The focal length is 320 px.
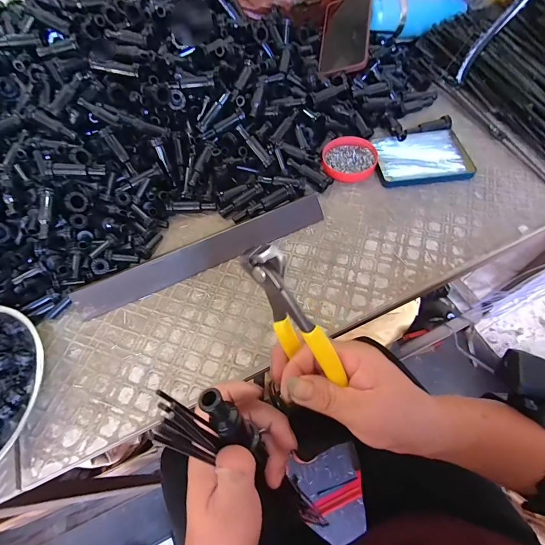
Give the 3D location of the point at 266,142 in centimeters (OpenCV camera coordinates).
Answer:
(-0.9, -18.6, 45.3)

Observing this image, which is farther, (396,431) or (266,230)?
(266,230)

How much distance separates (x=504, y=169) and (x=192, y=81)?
1.491 ft

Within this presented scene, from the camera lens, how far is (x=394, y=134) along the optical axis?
0.484 meters

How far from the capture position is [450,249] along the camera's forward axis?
0.385 metres

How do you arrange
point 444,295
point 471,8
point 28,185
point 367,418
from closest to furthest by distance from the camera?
point 367,418 → point 28,185 → point 471,8 → point 444,295

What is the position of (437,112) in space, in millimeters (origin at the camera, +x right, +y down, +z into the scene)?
(281, -274, 540)

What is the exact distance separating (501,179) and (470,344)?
823 mm

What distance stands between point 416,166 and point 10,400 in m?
0.559

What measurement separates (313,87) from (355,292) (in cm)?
35.2

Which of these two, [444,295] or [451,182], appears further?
[444,295]

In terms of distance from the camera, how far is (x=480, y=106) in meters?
0.514

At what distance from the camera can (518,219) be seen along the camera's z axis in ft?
1.325

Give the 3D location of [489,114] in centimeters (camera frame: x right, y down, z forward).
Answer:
(34.5, -25.1, 50.3)

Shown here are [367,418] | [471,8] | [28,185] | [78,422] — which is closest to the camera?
[367,418]

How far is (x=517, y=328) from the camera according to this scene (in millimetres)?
957

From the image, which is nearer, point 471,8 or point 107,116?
point 107,116

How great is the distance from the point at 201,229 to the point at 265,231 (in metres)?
0.090

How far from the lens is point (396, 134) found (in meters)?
0.481

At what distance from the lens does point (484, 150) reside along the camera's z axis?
1.549ft

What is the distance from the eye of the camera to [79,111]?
0.421m

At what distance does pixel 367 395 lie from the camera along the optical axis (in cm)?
21.1

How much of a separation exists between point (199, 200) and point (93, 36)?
27.4 cm
